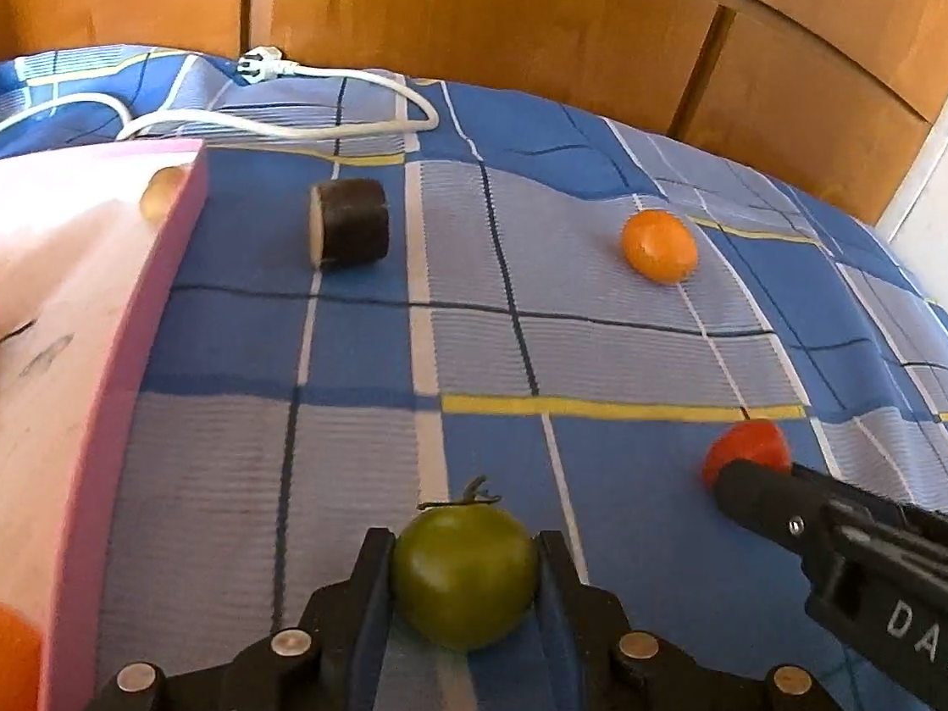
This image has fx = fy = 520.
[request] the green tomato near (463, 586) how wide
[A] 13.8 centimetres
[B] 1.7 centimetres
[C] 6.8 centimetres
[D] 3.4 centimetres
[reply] D
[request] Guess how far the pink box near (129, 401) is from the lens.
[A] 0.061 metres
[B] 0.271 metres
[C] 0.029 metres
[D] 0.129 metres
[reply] D
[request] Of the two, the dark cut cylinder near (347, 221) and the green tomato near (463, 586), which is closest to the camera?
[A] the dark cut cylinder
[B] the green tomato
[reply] B
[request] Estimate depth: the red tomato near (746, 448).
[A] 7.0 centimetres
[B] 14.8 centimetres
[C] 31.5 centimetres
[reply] B
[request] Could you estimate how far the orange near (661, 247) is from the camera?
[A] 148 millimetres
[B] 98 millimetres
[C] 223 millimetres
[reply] C
